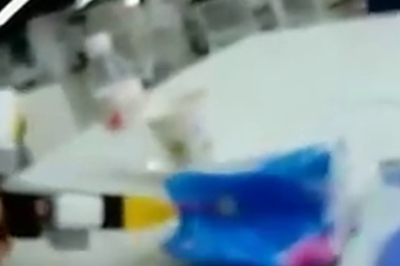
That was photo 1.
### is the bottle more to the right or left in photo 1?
Left.

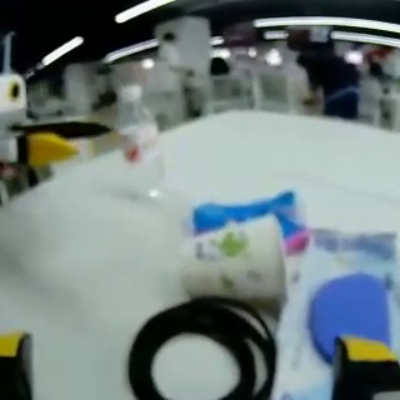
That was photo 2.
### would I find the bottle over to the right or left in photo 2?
Left.

